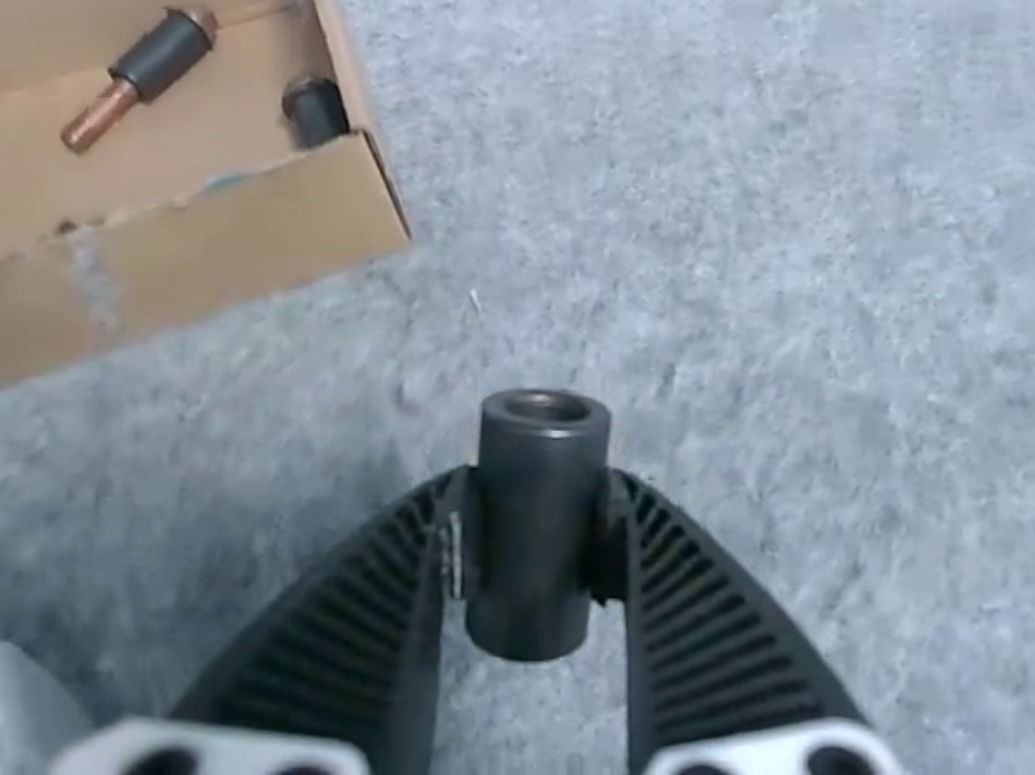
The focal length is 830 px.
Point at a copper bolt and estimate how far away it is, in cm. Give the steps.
Location: (100, 116)
Endpoints: (68, 147), (131, 85)
Size in pixels = sqrt((131 - 68)^2 + (147 - 85)^2) = 88 px
Physical size ≈ 3.2 cm
Depth = focal length * physical size / size in pixels = 830 * 3.2 / 88 = 30.2 cm
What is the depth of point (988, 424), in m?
0.209
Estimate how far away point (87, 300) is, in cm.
23.6
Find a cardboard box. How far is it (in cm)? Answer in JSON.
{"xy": [177, 240], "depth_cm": 22.9}
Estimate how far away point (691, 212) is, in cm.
25.9
